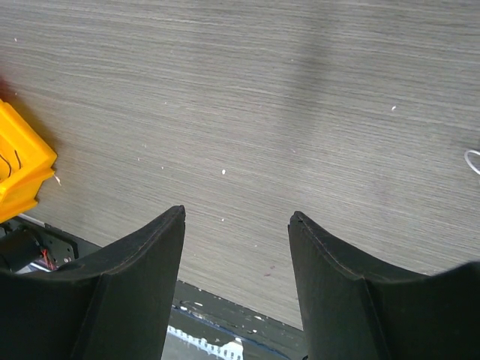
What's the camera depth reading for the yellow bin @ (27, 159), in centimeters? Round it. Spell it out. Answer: Thirty-seven centimetres
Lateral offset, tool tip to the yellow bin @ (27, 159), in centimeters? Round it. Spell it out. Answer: Left by twenty-seven centimetres
